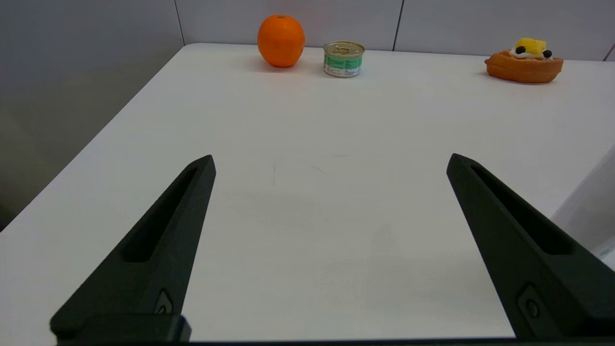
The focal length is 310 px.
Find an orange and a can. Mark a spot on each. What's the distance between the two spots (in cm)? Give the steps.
Orange: at (280, 37), depth ≈ 46.6 cm
Can: at (344, 52), depth ≈ 47.8 cm
Gap in the image plane ≈ 9.9 cm
Depth gap = 47.8 - 46.6 = 1.2 cm
Straight-line distance = √(gap in the image plane² + depth gap²) = √(9.9² + 1.2²) = 10.0 cm
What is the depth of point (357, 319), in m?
0.20
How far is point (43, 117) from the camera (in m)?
0.71
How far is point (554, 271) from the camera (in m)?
0.07
